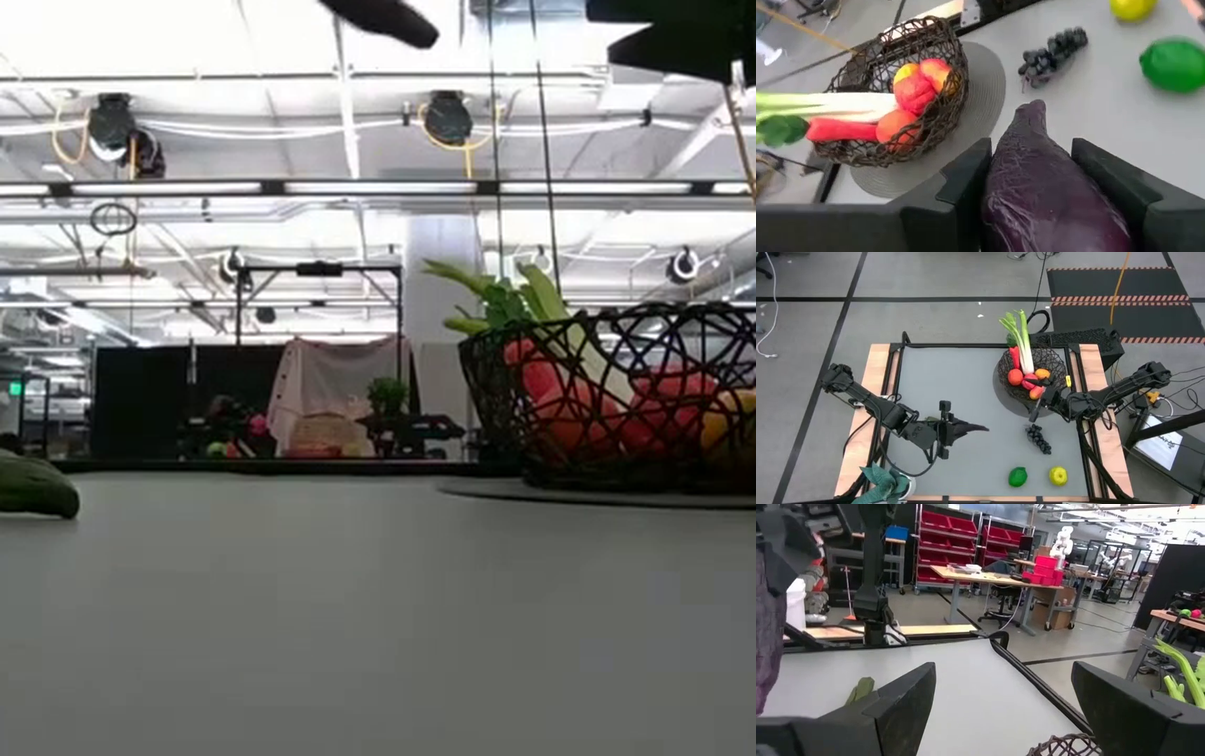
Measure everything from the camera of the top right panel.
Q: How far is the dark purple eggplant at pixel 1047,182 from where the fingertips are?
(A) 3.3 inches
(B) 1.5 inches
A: B
